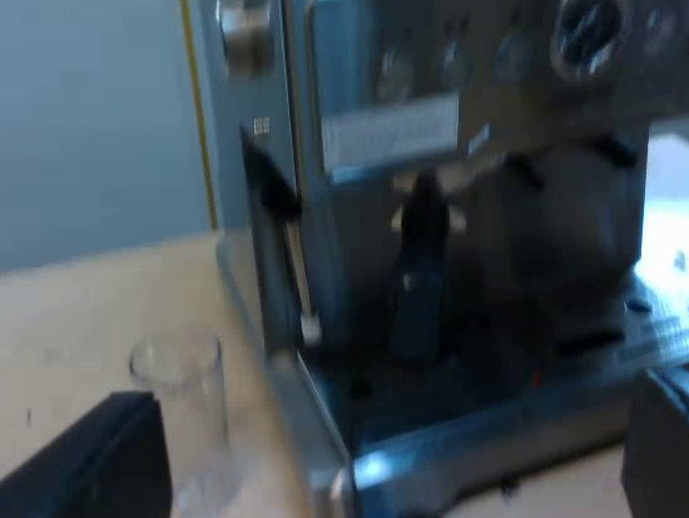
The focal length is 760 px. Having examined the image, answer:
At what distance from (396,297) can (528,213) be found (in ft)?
0.784

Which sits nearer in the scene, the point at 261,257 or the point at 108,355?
the point at 261,257

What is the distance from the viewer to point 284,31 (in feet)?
1.054

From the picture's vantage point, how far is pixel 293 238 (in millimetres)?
468

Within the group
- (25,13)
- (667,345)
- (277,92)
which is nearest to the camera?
(277,92)

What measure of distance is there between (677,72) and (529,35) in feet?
0.321

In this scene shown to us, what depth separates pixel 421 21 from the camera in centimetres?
33.1

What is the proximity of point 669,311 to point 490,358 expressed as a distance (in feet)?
0.473

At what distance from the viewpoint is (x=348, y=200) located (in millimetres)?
476

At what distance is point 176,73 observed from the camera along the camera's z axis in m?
1.007

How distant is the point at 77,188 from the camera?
1.040 metres

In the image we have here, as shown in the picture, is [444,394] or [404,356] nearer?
[404,356]

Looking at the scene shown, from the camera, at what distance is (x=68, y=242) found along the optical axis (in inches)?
42.26

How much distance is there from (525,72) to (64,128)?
0.772 m

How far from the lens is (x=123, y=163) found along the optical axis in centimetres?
104.4

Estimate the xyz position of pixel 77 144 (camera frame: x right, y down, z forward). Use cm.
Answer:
(-34.7, -14.8, 100.9)

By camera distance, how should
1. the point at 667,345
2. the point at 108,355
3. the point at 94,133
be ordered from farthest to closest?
the point at 94,133 → the point at 108,355 → the point at 667,345

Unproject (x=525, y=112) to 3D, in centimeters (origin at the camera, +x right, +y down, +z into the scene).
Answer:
(9.0, -7.3, 37.5)

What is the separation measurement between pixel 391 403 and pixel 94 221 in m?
0.716

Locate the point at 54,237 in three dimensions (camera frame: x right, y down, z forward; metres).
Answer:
(-0.396, -0.029, 1.062)

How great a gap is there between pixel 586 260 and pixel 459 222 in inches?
6.77

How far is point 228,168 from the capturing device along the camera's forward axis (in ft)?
1.753

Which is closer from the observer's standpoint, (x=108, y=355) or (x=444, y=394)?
(x=444, y=394)
